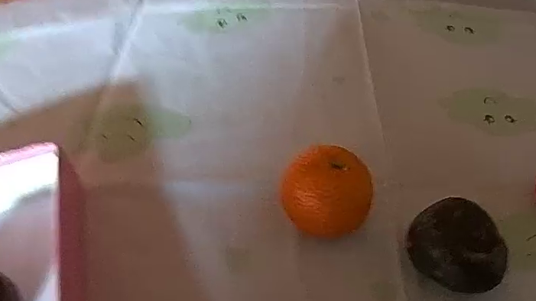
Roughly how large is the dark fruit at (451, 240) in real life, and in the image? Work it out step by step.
Physical size: about 4.4 cm
Endpoints: (430, 204), (483, 293)
Size in the image = sqrt((483 - 430)^2 + (293 - 204)^2) = 104 px
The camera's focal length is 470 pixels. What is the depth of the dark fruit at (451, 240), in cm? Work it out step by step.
Distance from the camera = focal length * physical size / size in the image = 470 * 4.4 / 104 = 19.9 cm
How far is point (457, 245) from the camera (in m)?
0.18
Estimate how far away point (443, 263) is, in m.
0.18
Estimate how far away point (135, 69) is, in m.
0.27
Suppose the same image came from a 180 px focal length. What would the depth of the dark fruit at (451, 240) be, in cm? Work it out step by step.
Distance from the camera = focal length * physical size / size in the image = 180 * 4.4 / 104 = 7.6 cm
